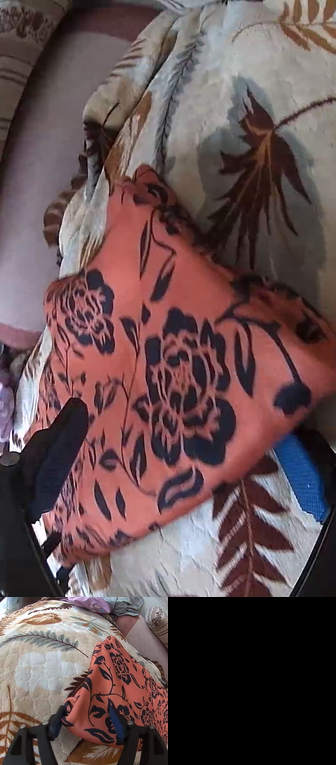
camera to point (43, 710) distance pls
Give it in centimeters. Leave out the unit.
10.0
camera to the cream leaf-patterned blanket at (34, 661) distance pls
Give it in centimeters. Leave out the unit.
12.5
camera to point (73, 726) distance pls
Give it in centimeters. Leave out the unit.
8.3
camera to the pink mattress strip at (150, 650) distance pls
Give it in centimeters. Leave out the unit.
32.6
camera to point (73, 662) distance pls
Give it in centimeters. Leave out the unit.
15.5
